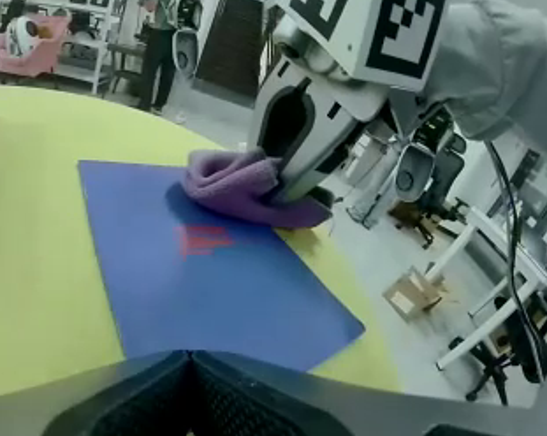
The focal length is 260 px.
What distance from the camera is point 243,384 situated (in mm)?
75

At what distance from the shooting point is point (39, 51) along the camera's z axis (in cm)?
180.4

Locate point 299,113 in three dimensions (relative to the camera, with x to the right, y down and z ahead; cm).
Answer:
(2.5, -8.9, 22.6)

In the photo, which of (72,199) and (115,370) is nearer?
(115,370)

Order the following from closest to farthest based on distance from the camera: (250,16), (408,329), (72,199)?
(72,199) < (408,329) < (250,16)

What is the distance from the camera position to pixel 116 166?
0.678 ft

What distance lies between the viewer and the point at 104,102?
335 mm

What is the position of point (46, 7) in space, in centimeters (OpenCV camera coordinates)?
(-266.6, -284.8, 204.9)

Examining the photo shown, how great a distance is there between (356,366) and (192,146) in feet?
0.965

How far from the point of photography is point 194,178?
0.678 ft

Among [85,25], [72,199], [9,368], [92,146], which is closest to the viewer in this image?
[9,368]

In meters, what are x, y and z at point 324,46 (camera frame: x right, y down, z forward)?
(0.034, -0.097, 0.143)

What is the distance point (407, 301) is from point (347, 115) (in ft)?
7.282

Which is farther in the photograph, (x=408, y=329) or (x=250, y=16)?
(x=250, y=16)

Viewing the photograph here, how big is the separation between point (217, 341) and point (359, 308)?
5.26 inches

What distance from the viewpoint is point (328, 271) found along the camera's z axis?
0.236 m

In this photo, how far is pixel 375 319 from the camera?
0.216 m

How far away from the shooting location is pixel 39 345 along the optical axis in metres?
0.074

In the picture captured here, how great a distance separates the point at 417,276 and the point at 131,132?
2.274m

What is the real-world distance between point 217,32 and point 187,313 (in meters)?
5.321

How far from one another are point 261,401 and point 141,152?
259 mm

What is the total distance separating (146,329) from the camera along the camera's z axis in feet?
0.360

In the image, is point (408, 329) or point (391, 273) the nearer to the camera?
point (408, 329)
